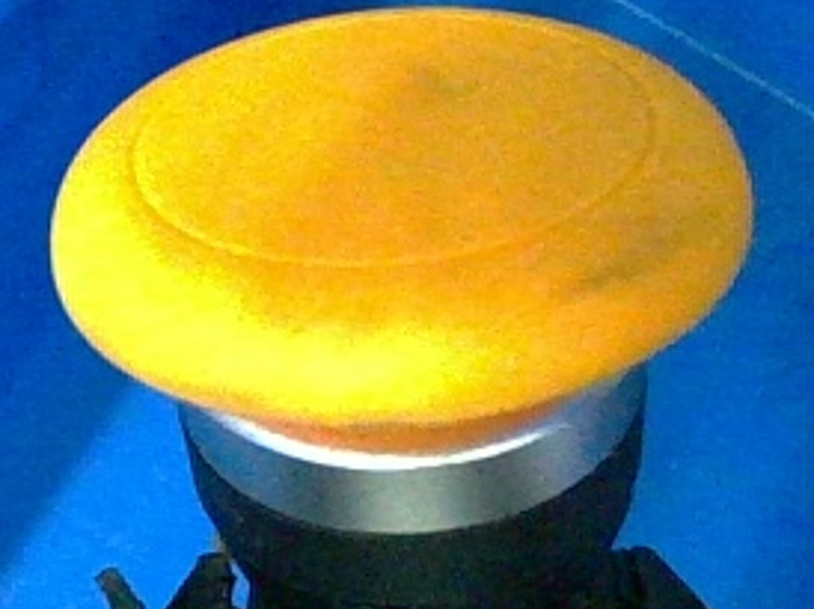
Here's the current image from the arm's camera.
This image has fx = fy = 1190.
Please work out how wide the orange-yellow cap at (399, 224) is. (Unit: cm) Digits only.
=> 4.0
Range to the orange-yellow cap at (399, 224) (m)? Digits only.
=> 0.065
